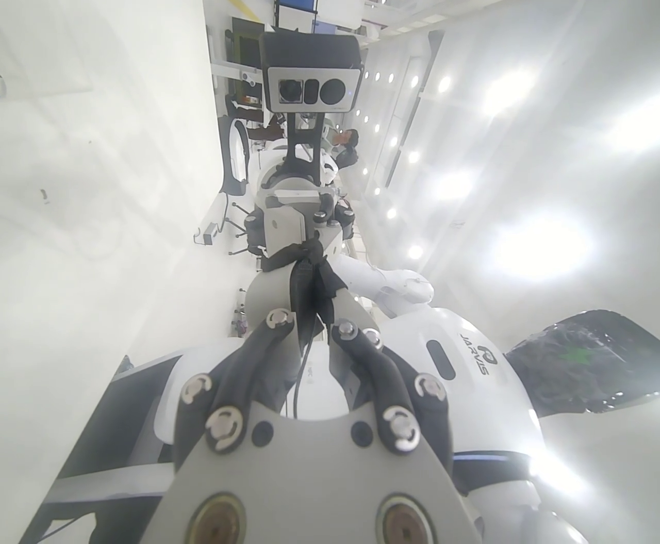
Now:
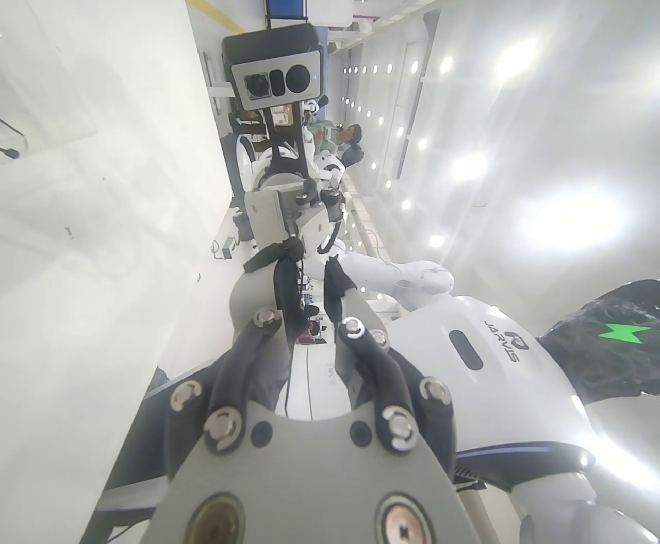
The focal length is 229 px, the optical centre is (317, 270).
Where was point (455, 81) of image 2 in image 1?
[450, 102]
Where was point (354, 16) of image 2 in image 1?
[363, 20]
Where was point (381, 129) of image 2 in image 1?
[376, 136]
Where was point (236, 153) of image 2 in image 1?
[230, 137]
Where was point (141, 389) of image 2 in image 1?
[107, 376]
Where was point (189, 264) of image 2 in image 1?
[172, 247]
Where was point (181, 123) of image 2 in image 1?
[179, 97]
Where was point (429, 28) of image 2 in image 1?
[433, 46]
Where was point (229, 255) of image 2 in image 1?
[209, 241]
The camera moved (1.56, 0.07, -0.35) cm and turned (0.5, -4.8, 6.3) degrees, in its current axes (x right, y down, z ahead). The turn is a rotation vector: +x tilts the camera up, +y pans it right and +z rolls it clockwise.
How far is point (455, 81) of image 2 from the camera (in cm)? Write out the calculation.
Same point in image 1: (450, 102)
Lens distortion: small
Corrected for the turn = (450, 102) rotated by (-0.5, 4.8, -6.3) degrees = (455, 81)
Shift in x = 455 − 455 = 0 px, too small to triangulate
Estimated depth ≈ 428.2 cm
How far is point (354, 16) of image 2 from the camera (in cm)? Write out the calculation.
Same point in image 1: (363, 20)
Lens distortion: small
Corrected for the turn = (363, 20) rotated by (-0.5, 4.8, -6.3) degrees = (355, 16)
Shift in x = 355 − 354 = 1 px, too small to triangulate
Estimated depth ≈ 526.2 cm
